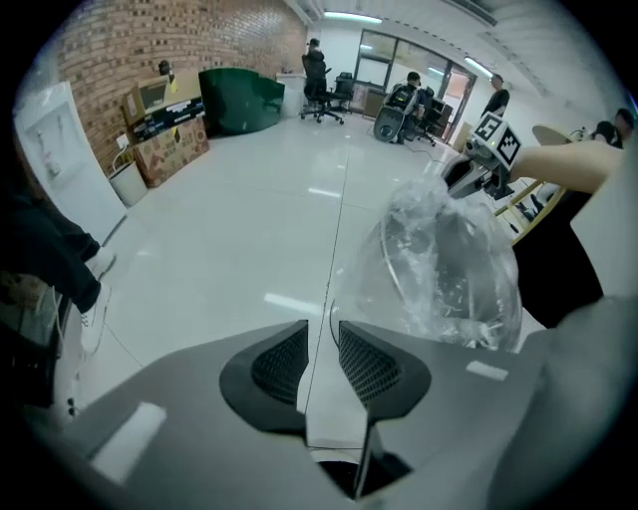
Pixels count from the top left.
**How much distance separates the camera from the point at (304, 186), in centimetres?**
71.6 cm.

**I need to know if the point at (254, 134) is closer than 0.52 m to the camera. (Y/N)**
N.

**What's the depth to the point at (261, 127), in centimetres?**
136.6 cm.

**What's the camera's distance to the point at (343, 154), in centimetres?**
105.0 cm.

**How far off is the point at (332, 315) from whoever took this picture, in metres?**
0.379 m.

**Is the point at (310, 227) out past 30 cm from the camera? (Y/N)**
Y.

